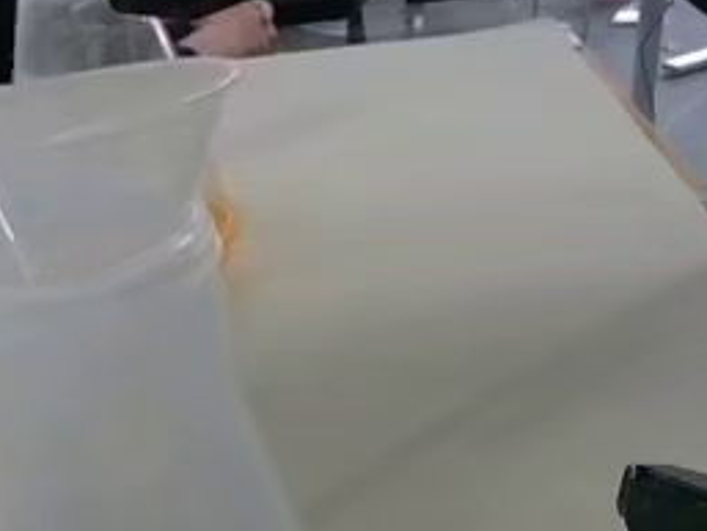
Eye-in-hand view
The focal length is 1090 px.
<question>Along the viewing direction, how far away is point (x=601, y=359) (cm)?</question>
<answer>36.0 cm</answer>
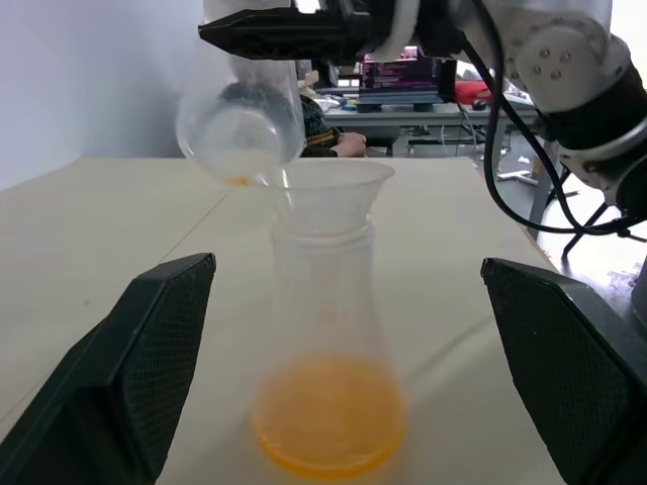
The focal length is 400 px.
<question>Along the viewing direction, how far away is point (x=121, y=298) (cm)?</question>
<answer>6.9 cm</answer>
